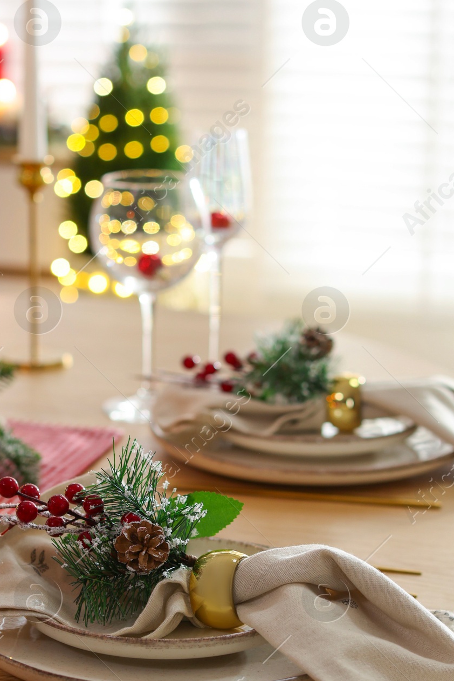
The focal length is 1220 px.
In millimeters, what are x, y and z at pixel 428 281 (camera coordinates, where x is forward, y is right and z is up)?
(3569, 580, 167)

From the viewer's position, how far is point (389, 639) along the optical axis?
2.56 ft

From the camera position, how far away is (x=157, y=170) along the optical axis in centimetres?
350

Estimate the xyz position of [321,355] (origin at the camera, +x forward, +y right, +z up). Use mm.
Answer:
(1260, 97, -16)

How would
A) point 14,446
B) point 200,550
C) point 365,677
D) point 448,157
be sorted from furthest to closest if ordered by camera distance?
1. point 448,157
2. point 14,446
3. point 200,550
4. point 365,677

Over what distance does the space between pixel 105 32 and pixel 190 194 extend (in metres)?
2.66

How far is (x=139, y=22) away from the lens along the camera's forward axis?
383 centimetres

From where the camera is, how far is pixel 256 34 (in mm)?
3692

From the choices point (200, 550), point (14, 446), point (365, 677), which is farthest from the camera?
point (14, 446)

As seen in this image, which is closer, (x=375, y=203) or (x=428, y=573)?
(x=428, y=573)

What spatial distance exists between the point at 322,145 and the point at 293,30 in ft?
1.10

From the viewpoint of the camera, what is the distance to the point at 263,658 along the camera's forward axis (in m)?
0.79

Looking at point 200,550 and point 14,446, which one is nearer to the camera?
point 200,550

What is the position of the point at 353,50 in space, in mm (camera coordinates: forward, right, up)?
(3547, 356, 812)

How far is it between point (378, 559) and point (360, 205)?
2679mm

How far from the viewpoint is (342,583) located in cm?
80

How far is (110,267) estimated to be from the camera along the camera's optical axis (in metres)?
1.38

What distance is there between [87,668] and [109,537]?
9cm

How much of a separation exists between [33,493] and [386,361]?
2.81ft

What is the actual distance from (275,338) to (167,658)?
1.82 ft

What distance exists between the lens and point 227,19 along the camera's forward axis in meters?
3.75

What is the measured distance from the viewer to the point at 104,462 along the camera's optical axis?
3.99ft

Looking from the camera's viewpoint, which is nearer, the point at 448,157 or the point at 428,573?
the point at 428,573
